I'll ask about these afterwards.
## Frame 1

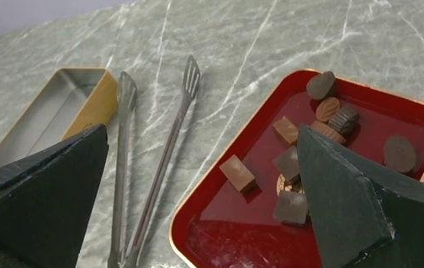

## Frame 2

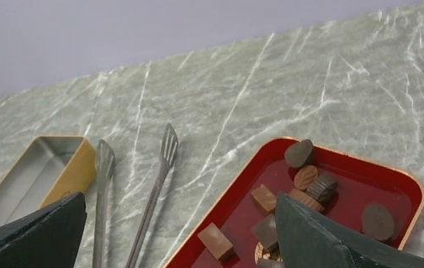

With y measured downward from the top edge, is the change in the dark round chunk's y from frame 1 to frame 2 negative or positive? positive
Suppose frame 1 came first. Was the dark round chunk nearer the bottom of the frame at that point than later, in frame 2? no
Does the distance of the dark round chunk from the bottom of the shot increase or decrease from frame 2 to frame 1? increase
